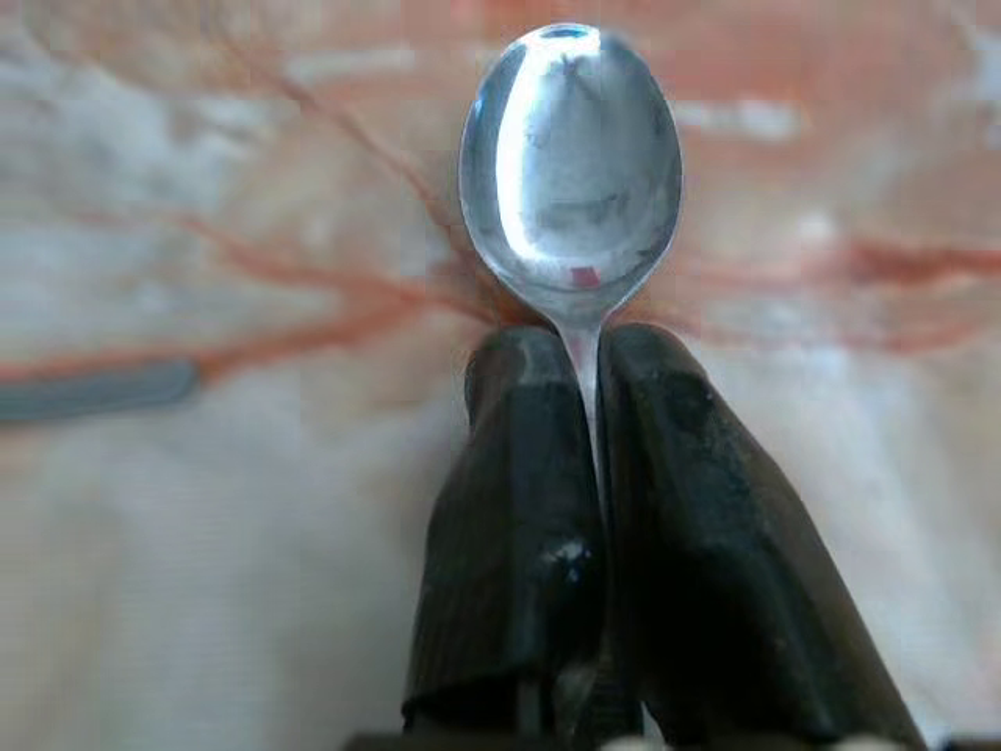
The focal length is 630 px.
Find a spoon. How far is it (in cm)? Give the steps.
Pixel: (573, 157)
Edge pixels: (468, 226), (648, 276)
Size in the image = √((648 − 468)² + (276 − 226)²) = 187 px
Real size ≈ 3.8 cm
Distance = focal length × real size ÷ size in the image = 630 × 3.8 ÷ 187 = 12.8 cm
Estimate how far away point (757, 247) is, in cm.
12.9
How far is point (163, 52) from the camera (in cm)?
18.8
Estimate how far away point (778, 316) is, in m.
0.121
